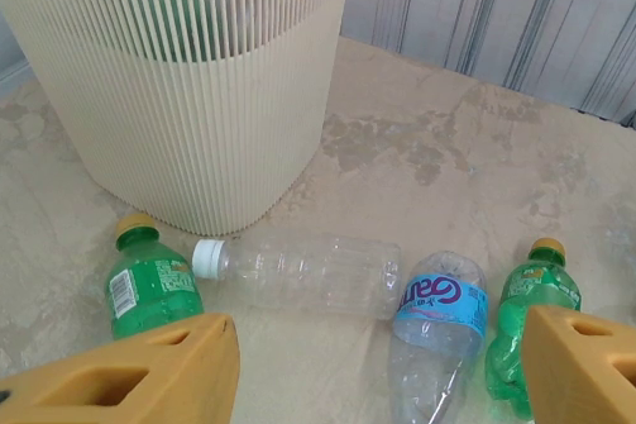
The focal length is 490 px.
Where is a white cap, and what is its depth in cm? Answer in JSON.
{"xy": [206, 257], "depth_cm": 38.3}
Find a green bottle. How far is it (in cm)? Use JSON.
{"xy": [151, 289], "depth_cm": 33.9}
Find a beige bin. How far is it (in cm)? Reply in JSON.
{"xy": [183, 82], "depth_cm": 31.2}
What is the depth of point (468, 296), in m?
0.375
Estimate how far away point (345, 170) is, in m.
0.526
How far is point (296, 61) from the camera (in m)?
0.367
